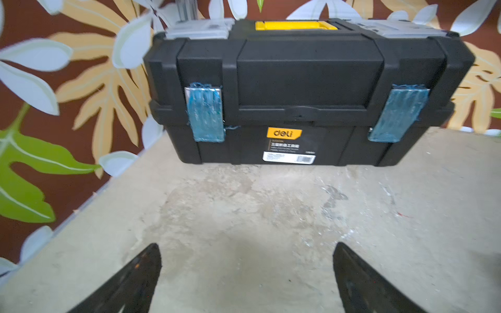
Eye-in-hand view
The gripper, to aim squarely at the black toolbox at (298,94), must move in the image up.
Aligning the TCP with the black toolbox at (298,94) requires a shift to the right.
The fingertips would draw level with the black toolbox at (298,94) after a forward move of 16.9 cm.
